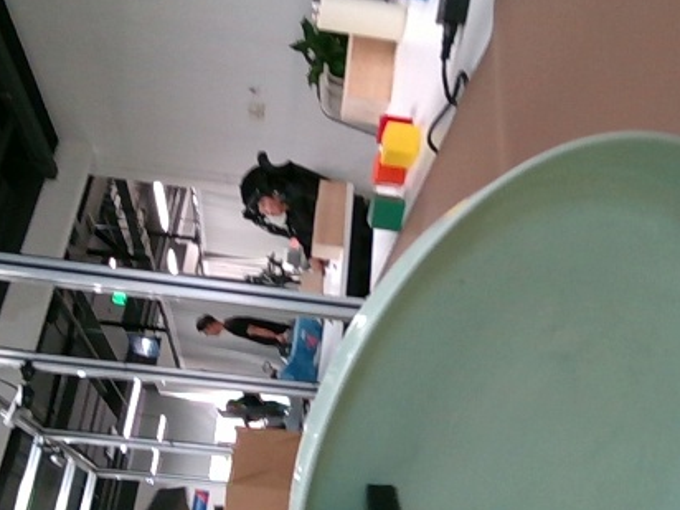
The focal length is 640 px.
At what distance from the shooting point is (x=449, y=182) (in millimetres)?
710

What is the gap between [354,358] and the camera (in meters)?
0.132

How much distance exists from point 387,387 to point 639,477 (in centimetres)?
9.8

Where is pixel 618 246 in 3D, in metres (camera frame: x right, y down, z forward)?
(0.071, -0.002, 0.167)

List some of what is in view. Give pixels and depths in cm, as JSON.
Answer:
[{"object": "green plate", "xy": [576, 401], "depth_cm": 18.5}]

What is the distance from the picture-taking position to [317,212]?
2005mm

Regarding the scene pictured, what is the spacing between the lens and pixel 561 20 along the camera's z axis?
45.2 cm

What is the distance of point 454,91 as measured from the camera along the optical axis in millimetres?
761

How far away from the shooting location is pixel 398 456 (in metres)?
0.155

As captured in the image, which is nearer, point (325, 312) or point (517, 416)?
point (517, 416)

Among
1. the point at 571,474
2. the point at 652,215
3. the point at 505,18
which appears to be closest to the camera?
the point at 652,215

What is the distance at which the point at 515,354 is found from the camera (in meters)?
0.172

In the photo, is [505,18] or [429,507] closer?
[429,507]

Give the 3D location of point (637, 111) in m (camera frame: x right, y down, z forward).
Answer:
(0.153, -0.074, 0.335)

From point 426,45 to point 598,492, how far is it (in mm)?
886

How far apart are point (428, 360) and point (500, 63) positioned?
482 mm

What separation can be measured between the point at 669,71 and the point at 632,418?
0.195 m

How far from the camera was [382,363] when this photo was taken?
0.145 meters
